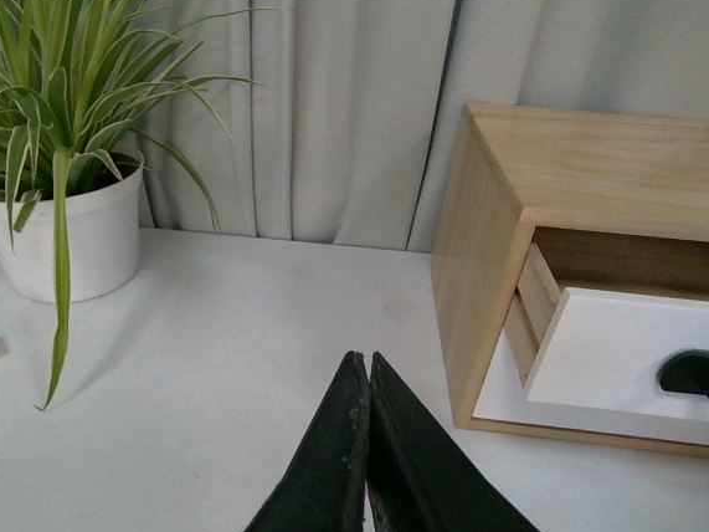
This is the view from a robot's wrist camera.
The side of the gripper that the drawer at pixel 622,358 is on is the right.
The TCP must translate sideways to align with the pot at pixel 63,239, by 208 mm to the left.
The approach-axis offset between the TCP and the drawer at pixel 622,358 is 128 mm.
